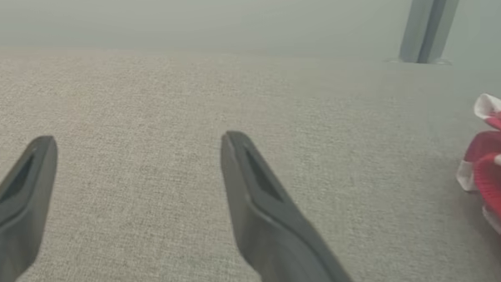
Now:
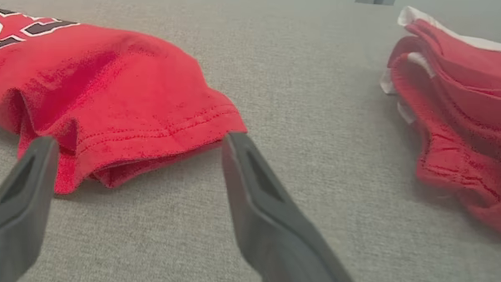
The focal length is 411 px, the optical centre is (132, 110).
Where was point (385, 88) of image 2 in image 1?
[464, 184]
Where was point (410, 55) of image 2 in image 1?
[497, 158]
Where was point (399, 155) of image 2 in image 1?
[493, 279]
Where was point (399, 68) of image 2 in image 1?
[484, 171]
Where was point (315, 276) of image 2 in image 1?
on the gripper
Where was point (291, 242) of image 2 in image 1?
on the gripper
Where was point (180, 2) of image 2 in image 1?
[217, 76]
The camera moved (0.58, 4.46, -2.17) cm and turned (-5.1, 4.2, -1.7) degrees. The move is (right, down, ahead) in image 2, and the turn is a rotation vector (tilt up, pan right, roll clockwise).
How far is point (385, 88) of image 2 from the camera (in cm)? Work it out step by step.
In image 1: (464, 184)
Lens distortion: too large to triangulate
Estimated depth ≈ 29.0 cm
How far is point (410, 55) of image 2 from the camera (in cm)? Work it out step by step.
In image 1: (497, 158)
Lens distortion: too large to triangulate
Estimated depth ≈ 24.3 cm
